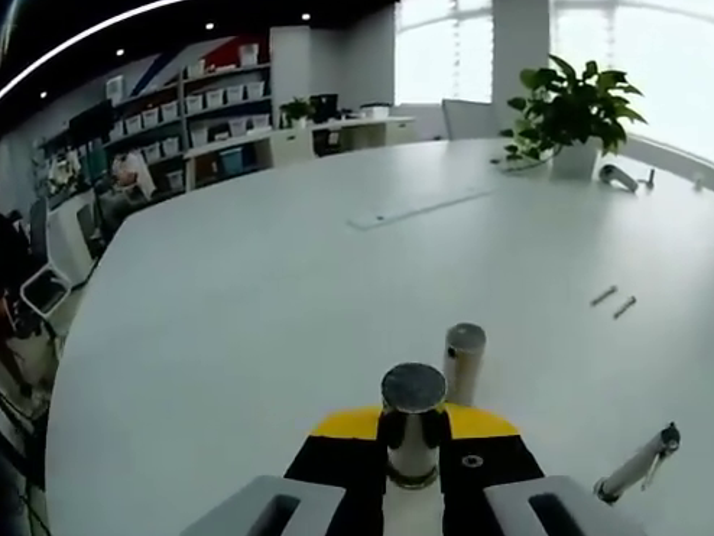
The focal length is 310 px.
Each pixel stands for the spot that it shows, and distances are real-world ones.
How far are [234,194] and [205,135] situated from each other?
4.294 meters

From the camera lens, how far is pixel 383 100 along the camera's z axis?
396.1cm

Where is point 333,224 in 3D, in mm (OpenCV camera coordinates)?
(-36, -64, 450)

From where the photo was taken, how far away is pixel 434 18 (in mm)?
2647

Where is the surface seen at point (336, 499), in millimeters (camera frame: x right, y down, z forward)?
(-7, 51, 54)

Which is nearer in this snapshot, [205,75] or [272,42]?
[205,75]

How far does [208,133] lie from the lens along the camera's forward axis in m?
4.031

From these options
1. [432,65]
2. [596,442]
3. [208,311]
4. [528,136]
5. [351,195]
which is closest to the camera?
[596,442]

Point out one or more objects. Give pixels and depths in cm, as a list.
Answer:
- upright metal pin (415, 416): 8.3 cm
- potted plant (571, 110): 58.4 cm

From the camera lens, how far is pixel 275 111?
171.39 inches

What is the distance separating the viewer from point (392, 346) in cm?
23.1

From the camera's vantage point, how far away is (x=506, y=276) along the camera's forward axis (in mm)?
293

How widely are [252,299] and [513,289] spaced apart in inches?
10.44

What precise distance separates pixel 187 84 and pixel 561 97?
5021 millimetres

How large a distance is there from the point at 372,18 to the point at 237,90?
7.508ft

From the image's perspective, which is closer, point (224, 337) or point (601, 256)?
point (224, 337)

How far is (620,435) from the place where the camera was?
12.0cm

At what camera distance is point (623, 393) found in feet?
0.476
